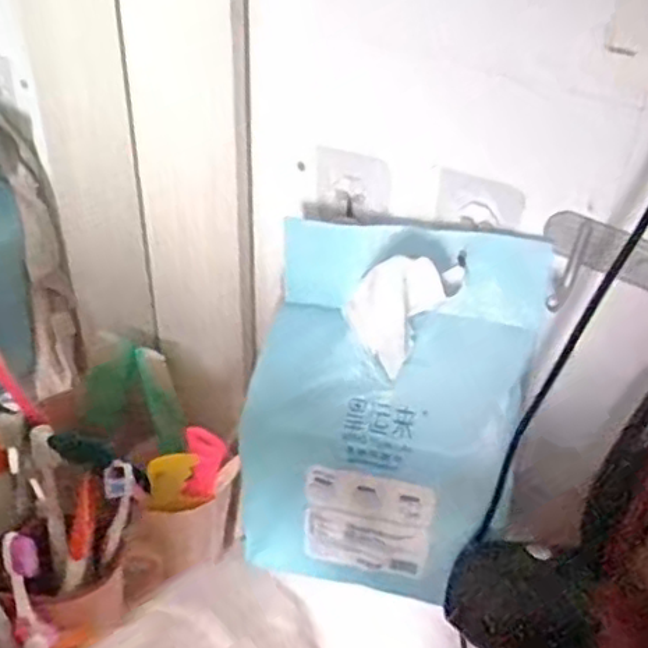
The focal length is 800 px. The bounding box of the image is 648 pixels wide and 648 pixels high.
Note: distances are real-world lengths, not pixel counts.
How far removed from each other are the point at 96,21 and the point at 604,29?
34.0cm

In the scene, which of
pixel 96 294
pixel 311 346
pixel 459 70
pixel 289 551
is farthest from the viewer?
pixel 96 294

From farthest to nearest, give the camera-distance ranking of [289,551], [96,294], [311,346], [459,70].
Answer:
[96,294] > [289,551] > [311,346] > [459,70]

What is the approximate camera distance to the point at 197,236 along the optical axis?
60.9 cm

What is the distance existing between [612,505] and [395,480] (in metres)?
0.141

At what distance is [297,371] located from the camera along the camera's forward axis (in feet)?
1.710

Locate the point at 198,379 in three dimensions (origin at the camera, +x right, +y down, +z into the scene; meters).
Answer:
(-0.107, 0.048, 0.691)

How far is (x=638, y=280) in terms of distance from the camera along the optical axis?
1.485 feet

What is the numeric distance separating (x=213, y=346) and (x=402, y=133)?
0.254 m

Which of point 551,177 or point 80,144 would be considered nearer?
point 551,177

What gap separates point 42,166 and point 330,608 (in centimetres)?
53.7

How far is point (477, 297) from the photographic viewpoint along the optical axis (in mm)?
504

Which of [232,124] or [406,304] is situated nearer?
[406,304]

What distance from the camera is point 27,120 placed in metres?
0.673

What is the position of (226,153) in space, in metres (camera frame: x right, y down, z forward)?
(-0.065, -0.115, 0.552)

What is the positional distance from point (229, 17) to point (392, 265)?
0.182 meters

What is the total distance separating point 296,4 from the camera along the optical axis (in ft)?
1.637

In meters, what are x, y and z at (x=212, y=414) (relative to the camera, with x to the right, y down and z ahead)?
(-0.096, 0.079, 0.698)

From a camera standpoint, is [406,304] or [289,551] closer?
[406,304]

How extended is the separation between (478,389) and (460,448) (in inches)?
1.53

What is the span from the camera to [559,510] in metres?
0.508

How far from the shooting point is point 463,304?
50.9 cm

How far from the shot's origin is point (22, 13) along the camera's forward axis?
594 mm
